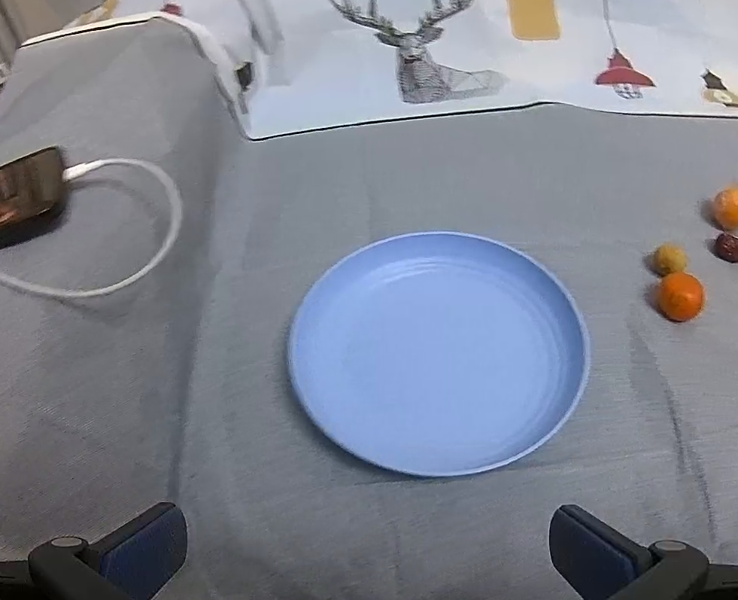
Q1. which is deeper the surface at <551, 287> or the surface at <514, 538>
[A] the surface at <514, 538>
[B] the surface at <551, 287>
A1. B

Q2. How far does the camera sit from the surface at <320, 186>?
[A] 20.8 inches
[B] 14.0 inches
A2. A

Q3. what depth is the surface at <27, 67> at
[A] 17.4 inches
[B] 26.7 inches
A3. A

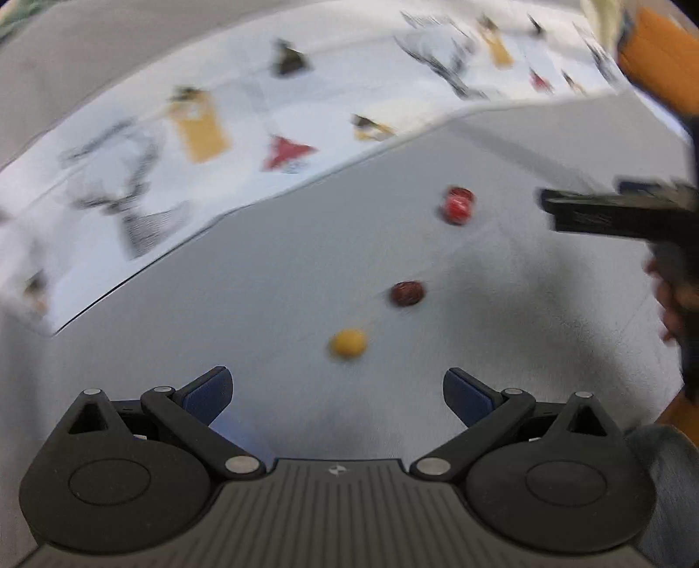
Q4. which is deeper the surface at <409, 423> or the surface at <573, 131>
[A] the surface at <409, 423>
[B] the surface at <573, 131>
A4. B

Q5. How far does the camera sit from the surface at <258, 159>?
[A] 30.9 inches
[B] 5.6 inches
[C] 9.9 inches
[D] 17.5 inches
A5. D

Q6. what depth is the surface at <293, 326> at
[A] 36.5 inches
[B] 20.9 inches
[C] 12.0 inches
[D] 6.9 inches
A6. C

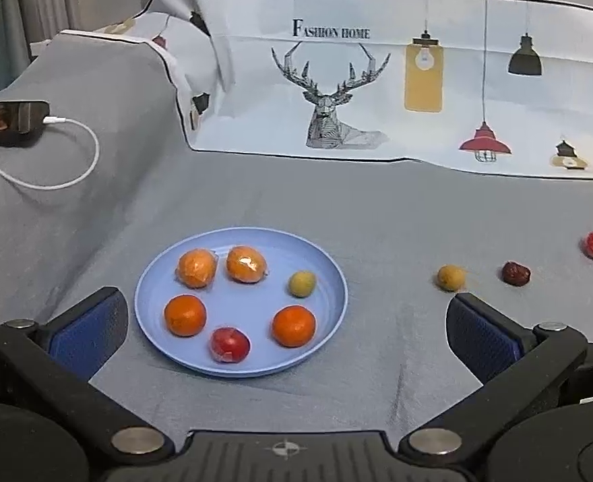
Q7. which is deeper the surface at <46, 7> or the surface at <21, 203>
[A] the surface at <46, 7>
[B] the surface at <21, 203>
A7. A

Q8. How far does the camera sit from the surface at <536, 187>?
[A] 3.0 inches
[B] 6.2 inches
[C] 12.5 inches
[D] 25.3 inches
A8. D

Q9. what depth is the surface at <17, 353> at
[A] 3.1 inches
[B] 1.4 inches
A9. A

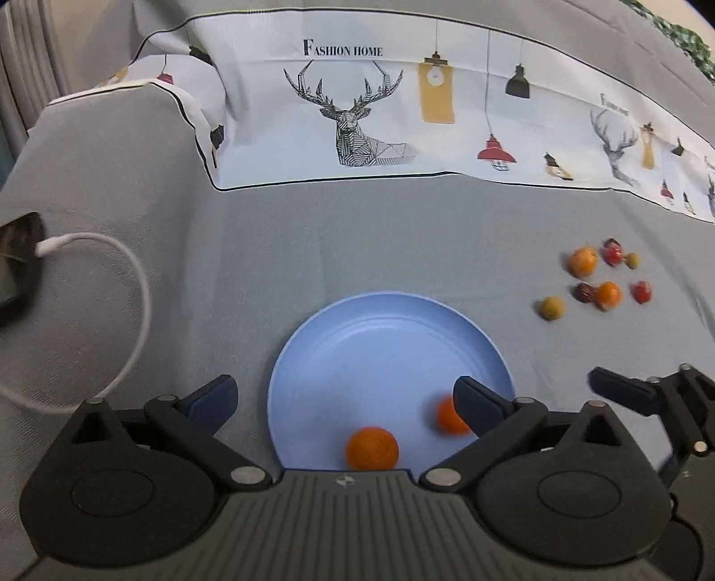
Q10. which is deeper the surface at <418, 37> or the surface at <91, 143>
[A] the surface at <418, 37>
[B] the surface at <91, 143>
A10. A

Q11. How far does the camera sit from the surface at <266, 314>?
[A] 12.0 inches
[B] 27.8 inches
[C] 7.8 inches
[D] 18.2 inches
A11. A

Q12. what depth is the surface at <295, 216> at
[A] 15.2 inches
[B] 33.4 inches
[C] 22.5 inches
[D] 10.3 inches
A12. A

